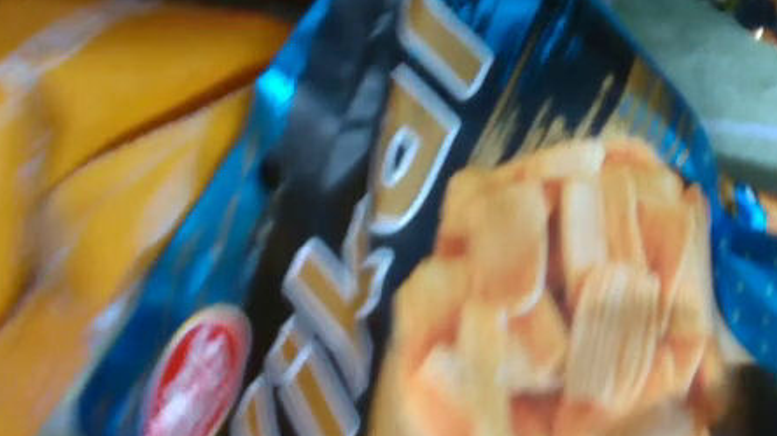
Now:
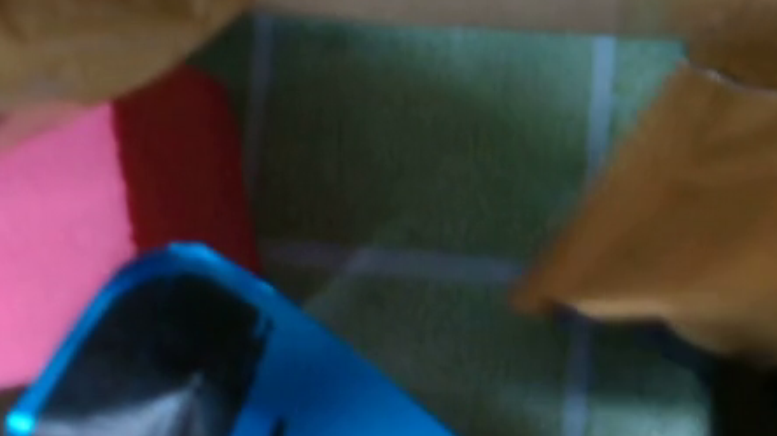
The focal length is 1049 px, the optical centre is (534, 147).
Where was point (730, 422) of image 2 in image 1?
on the gripper
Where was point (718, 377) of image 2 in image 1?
on the gripper
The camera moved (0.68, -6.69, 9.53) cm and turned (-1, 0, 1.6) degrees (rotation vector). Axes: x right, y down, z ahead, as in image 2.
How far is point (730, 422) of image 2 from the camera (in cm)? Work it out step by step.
Match in image 1: it moves with the camera, so can't triangulate
Depth by eye: about 10.0 cm
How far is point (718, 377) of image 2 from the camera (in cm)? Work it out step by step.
Match in image 1: it moves with the camera, so can't triangulate
Depth by eye: about 11.0 cm
